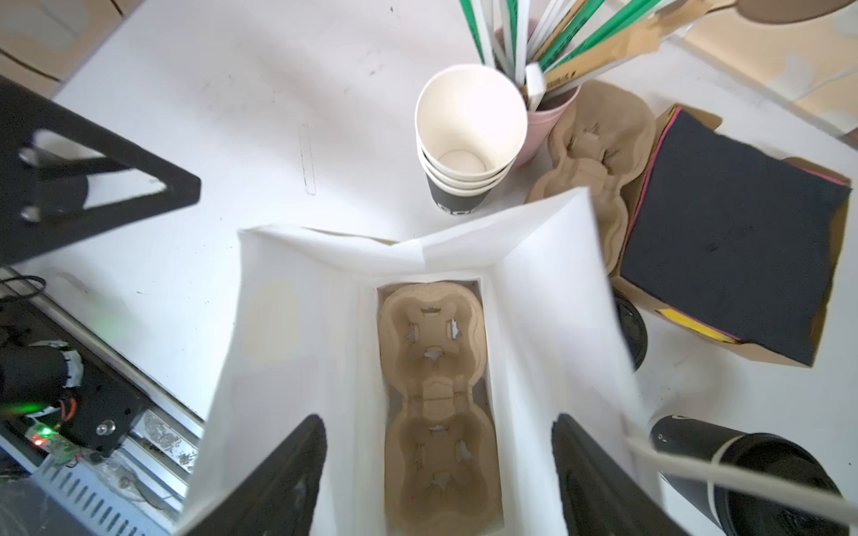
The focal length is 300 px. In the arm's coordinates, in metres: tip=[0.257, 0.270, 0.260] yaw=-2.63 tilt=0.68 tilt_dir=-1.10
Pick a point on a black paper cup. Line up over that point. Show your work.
Black paper cup: pixel (743, 514)
Where the gripper would land: (429, 364)
Error right in the image: about 0.227 m
Error up in the image: about -0.090 m
Image right, in the arm's axes = (cos(yaw), sin(yaw)) = (cos(-2.63), sin(-2.63)) = (-0.872, -0.490)
Image up, in the arm's axes = (-sin(yaw), cos(yaw)) = (0.490, -0.872)
Move = error right * image right + error up * image up = 0.227 * (-0.872, -0.490) + (-0.090) * (0.490, -0.872) = (-0.242, -0.033) m
New position = tip + move = (0.257, 0.270) + (-0.242, -0.033) = (0.015, 0.237) m
Length of the move = sqrt((-0.242)^2 + (-0.033)^2) = 0.244 m
Lined up to begin with (within 0.02 m)? 0.244 >= 0.02, so no
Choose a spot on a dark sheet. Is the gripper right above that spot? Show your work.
Dark sheet: pixel (728, 250)
Where the gripper would land: (429, 364)
Error right in the image: about 0.318 m
Error up in the image: about 0.113 m
Image right, in the arm's axes = (cos(yaw), sin(yaw)) = (cos(-2.63), sin(-2.63)) = (-0.872, -0.490)
Image up, in the arm's axes = (-sin(yaw), cos(yaw)) = (0.490, -0.872)
Move = error right * image right + error up * image up = 0.318 * (-0.872, -0.490) + 0.113 * (0.490, -0.872) = (-0.222, -0.254) m
New position = tip + move = (0.257, 0.270) + (-0.222, -0.254) = (0.035, 0.016) m
Length of the move = sqrt((-0.222)^2 + (-0.254)^2) = 0.337 m
Lined up (within 0.02 m)? 0.337 >= 0.02, so no
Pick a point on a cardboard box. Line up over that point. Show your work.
Cardboard box: pixel (749, 350)
Where the gripper would land: (429, 364)
Error right in the image: about 0.348 m
Error up in the image: about 0.015 m
Image right, in the arm's axes = (cos(yaw), sin(yaw)) = (cos(-2.63), sin(-2.63)) = (-0.872, -0.490)
Image up, in the arm's axes = (-sin(yaw), cos(yaw)) = (0.490, -0.872)
Move = error right * image right + error up * image up = 0.348 * (-0.872, -0.490) + 0.015 * (0.490, -0.872) = (-0.296, -0.184) m
New position = tip + move = (0.257, 0.270) + (-0.296, -0.184) = (-0.039, 0.086) m
Length of the move = sqrt((-0.296)^2 + (-0.184)^2) = 0.349 m
Lined up to begin with (within 0.02 m)? 0.349 >= 0.02, so no
